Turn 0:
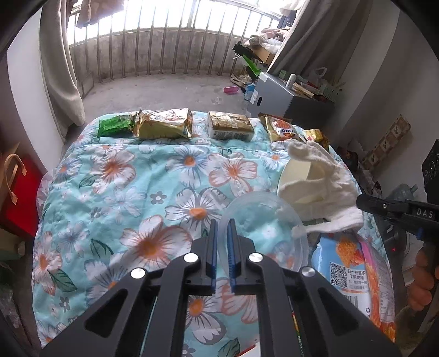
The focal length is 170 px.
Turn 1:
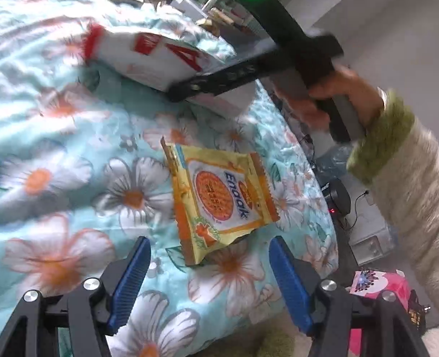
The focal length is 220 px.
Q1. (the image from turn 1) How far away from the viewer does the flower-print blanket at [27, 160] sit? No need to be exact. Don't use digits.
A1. four inches

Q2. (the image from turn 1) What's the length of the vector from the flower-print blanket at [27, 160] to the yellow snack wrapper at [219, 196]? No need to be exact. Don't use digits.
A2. six inches

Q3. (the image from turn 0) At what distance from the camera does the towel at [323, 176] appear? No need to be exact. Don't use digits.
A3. six inches

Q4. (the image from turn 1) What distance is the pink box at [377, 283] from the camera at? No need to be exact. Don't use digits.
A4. twenty-three inches

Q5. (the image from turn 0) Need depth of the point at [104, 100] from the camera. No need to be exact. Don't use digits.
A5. forty-three inches

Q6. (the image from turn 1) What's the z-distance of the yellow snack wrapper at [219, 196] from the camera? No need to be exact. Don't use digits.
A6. seven inches

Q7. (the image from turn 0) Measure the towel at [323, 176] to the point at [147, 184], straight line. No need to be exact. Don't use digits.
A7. eight inches

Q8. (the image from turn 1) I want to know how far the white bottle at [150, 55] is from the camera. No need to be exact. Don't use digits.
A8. seven inches

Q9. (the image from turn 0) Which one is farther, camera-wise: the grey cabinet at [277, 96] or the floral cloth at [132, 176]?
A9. the grey cabinet

